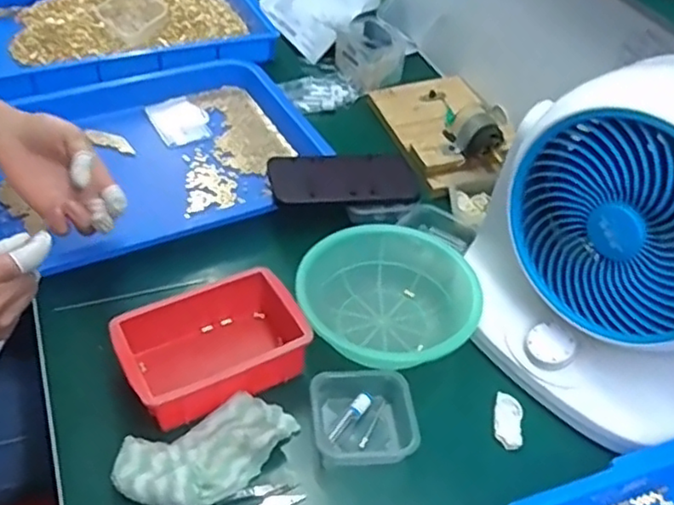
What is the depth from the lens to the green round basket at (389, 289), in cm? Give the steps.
Edge pixels: (296, 297), (483, 297)
Real size across the view ≈ 17.4 cm
Size in pixels = 483 - 296 = 187 px
Focal length ≈ 650 px
Distance from the camera = focal length · real size / size in pixels = 650 · 17.4 / 187 = 60.5 cm
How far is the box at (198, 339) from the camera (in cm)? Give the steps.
Edge pixels: (126, 381), (298, 307)
Real size across the view ≈ 16.3 cm
Size in pixels = √((298 - 126)² + (381 - 307)²) = 187 px
Distance from the camera = focal length · real size / size in pixels = 650 · 16.3 / 187 = 56.7 cm
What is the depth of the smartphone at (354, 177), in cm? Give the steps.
Edge pixels: (269, 182), (418, 178)
Real size across the view ≈ 16.2 cm
Size in pixels = √((418 - 269)² + (182 - 178)²) = 149 px
Distance from the camera = focal length · real size / size in pixels = 650 · 16.2 / 149 = 70.7 cm
